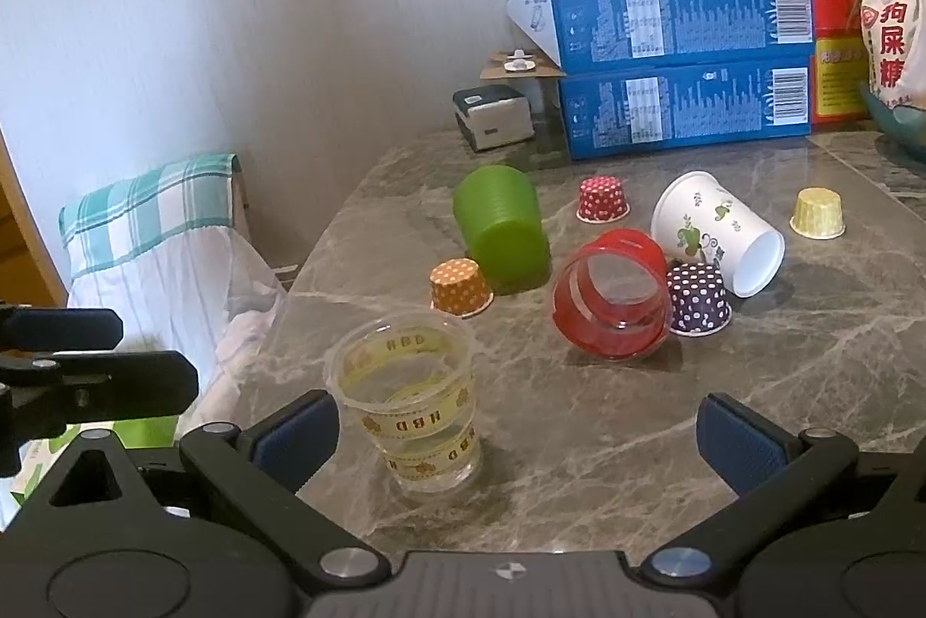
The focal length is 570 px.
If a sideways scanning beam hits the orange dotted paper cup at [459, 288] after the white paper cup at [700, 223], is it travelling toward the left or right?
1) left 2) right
1
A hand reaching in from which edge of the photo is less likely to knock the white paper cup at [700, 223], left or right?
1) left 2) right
1
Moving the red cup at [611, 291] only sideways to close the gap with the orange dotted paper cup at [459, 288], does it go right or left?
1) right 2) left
2
